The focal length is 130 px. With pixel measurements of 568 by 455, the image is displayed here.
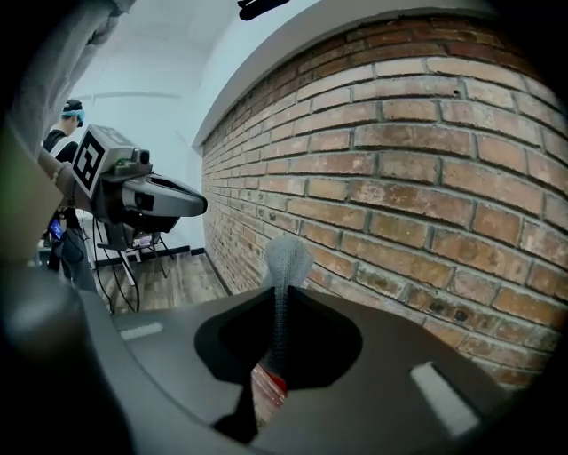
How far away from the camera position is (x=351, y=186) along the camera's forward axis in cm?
26.6

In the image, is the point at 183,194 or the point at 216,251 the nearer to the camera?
the point at 183,194

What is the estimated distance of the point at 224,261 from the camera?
1.054 m

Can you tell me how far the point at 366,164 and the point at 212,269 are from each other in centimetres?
170.6

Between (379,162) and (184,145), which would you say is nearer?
(379,162)

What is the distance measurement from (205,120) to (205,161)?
2.197ft

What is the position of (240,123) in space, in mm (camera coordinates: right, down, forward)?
(-251, -551, 621)

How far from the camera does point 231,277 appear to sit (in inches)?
37.87

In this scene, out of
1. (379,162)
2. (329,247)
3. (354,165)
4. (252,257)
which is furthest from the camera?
(252,257)

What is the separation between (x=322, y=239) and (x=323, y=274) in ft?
0.319

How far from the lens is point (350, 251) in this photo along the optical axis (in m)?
0.283

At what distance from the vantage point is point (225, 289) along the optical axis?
1.123 metres

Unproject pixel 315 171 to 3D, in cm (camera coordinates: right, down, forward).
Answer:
(7.8, -13.5, 32.8)

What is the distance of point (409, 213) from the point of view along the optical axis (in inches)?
7.41

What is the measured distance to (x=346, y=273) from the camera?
0.958 ft

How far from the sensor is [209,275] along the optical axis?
4.270 ft

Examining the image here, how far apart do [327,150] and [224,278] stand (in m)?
1.260
